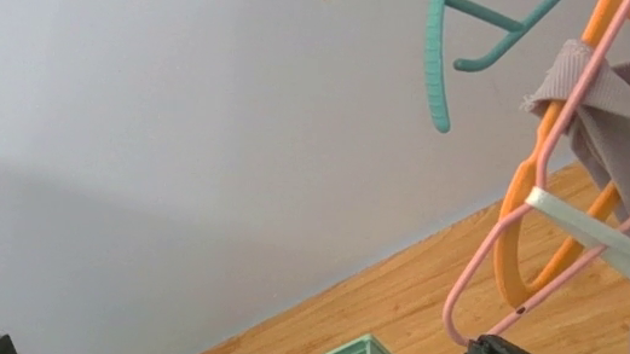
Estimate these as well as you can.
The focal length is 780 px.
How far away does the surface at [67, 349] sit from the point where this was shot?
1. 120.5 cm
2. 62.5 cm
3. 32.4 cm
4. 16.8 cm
1. 120.5 cm
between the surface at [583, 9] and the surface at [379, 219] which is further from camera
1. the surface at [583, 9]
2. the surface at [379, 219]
2. the surface at [379, 219]
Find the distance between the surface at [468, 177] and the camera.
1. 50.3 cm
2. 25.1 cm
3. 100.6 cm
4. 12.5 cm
3. 100.6 cm
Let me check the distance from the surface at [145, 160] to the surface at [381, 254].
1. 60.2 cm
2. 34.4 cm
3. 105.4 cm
2. 34.4 cm
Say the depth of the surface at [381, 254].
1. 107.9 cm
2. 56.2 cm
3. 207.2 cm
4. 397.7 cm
1. 107.9 cm
